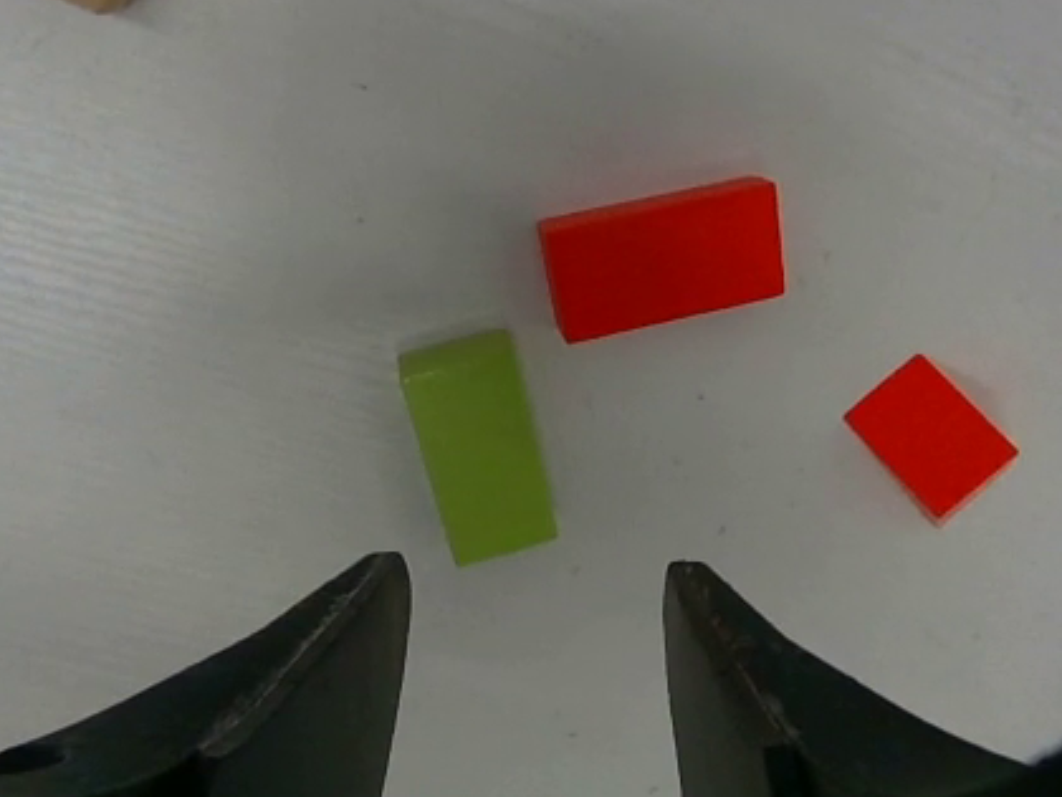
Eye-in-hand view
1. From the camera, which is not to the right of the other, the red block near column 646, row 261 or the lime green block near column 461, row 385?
the lime green block
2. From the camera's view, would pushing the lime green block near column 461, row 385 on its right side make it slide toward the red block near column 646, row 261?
no
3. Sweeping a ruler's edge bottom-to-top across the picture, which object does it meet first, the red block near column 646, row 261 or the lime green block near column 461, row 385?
the lime green block
